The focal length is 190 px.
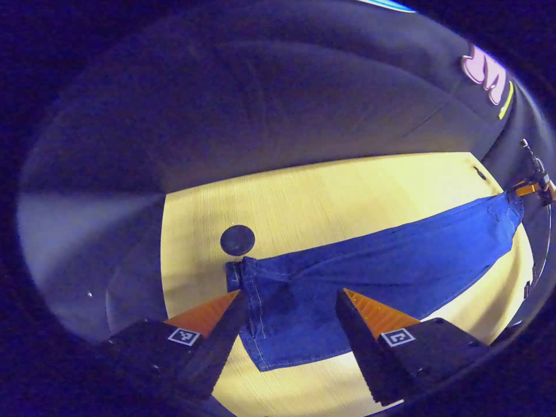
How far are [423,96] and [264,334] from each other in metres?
0.442

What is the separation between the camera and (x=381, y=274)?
239mm

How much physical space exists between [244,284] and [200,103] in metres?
0.256

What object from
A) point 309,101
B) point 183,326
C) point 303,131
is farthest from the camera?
point 303,131

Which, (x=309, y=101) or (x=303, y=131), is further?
(x=303, y=131)

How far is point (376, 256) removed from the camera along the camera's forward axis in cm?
25.3

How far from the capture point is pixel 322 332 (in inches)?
7.85

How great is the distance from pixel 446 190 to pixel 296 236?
1.463 ft

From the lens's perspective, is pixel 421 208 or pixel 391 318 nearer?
pixel 391 318

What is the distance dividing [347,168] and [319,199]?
11.6 cm

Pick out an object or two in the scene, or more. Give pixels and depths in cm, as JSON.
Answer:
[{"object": "blue jeans", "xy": [387, 263], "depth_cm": 24.7}, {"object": "wooden table", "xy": [329, 191], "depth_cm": 34.5}]

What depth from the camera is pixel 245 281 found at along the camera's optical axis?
244mm

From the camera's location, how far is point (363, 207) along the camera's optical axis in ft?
1.069

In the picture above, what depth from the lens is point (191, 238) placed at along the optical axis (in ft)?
0.979

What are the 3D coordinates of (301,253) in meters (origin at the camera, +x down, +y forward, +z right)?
(0.076, 0.267, 0.034)

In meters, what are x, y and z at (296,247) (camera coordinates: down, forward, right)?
(0.068, 0.282, 0.028)

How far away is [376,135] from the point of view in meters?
0.280

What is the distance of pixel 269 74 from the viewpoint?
0.120m
